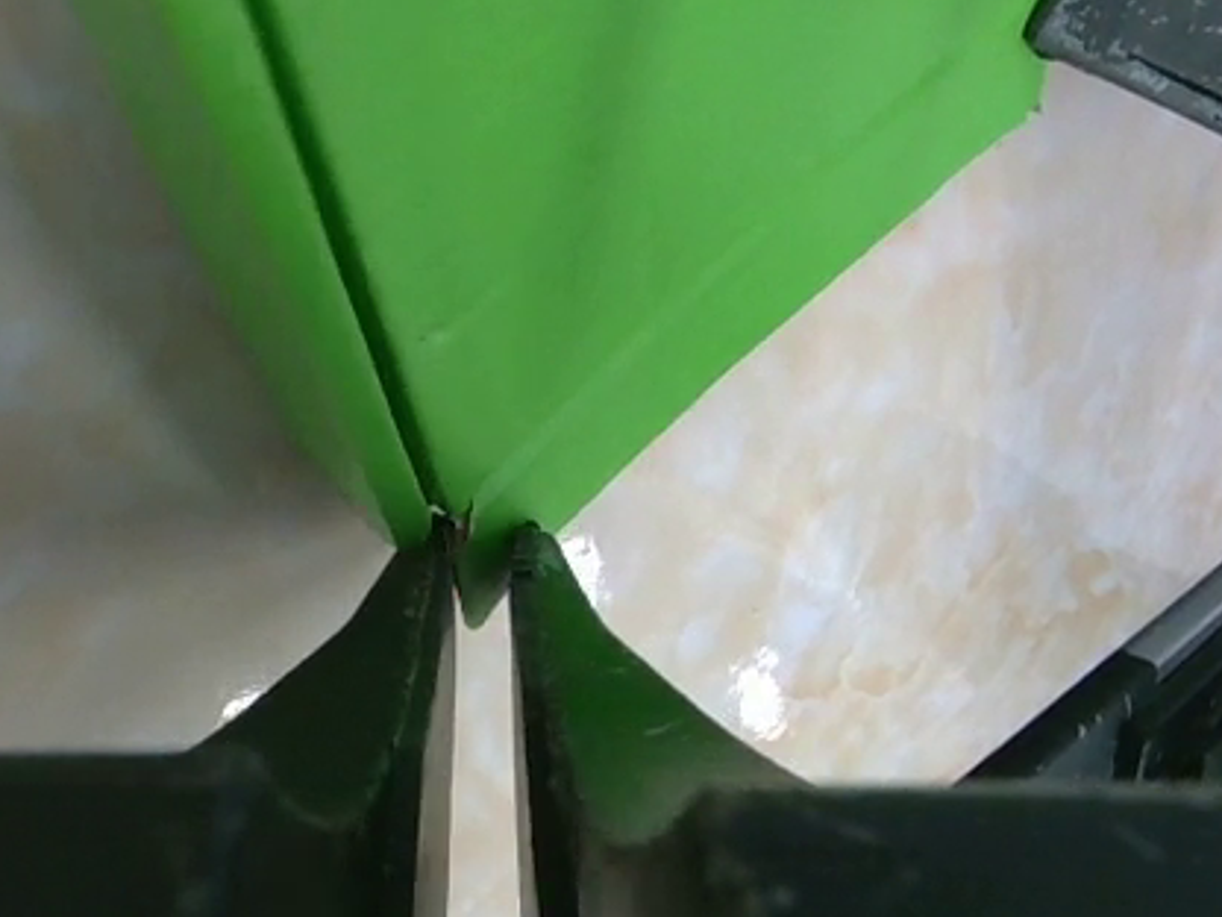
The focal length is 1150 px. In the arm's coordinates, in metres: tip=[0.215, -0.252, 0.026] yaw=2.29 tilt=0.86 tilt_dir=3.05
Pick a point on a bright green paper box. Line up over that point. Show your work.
Bright green paper box: pixel (536, 36)
Going straight down, the gripper lands at: (415, 524)
Error right in the image ≈ -0.016 m, ignoring height (the point only appears right of the landing spot because of the viewpoint)
Error up in the image ≈ 0.065 m
Image right, in the arm's axes = (cos(yaw), sin(yaw)) = (cos(2.29), sin(2.29)) = (-0.659, 0.752)
Image up, in the arm's axes = (-sin(yaw), cos(yaw)) = (-0.752, -0.659)
Move = error right × image right + error up × image up = -0.016 × (-0.659, 0.752) + 0.065 × (-0.752, -0.659) = (-0.038, -0.055) m
New position = tip + move = (0.215, -0.252) + (-0.038, -0.055) = (0.177, -0.307) m
Length of the move = √((-0.038)² + (-0.055)²) = 0.067 m
Lined up before the move (within 0.02 m)? 0.067 ≥ 0.02, so no
